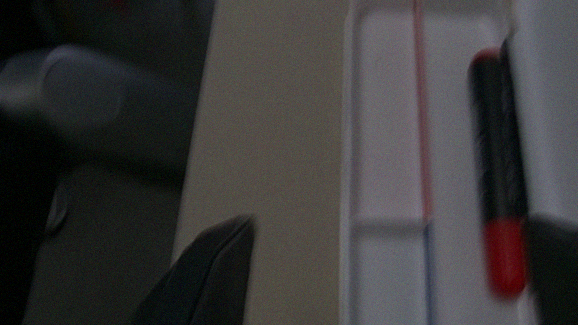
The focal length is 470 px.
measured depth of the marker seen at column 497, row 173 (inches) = 9
